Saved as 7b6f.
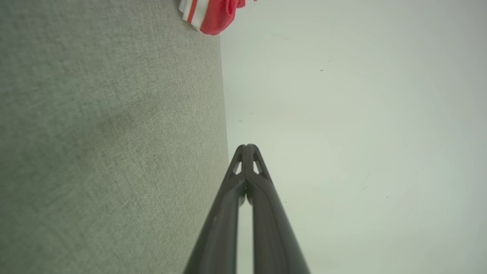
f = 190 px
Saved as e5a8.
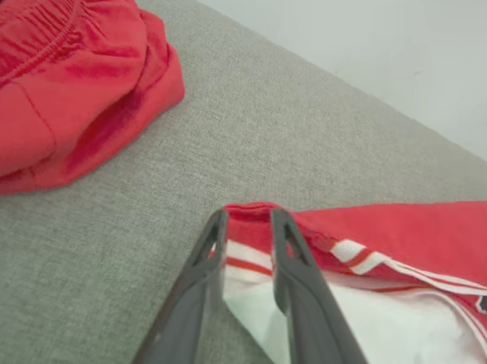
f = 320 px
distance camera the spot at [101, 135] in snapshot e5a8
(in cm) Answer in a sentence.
That's 14.1 cm.

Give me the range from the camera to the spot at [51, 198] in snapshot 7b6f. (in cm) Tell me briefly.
Close to 8.4 cm.

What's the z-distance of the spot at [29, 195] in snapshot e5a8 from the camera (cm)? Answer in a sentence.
I'd say 12.4 cm.

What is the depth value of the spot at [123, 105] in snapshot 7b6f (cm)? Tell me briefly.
Close to 12.3 cm.

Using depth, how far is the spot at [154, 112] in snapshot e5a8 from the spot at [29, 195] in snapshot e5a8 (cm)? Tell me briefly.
Approximately 6.8 cm.

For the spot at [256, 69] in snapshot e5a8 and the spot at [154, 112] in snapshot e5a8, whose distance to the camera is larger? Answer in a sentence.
That would be the spot at [256, 69] in snapshot e5a8.

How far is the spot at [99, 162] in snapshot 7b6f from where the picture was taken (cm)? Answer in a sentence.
The camera is 10.8 cm from the spot at [99, 162] in snapshot 7b6f.

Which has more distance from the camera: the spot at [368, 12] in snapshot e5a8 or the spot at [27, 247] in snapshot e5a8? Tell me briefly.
Looks like the spot at [368, 12] in snapshot e5a8.

